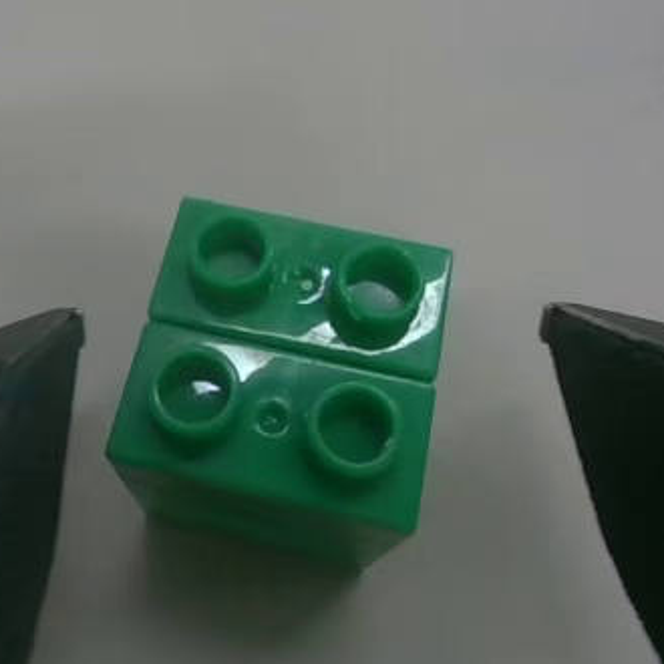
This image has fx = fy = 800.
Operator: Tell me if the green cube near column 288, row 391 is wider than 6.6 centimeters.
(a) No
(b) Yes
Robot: a
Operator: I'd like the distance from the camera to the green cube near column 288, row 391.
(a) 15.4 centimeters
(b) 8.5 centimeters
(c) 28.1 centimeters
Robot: b
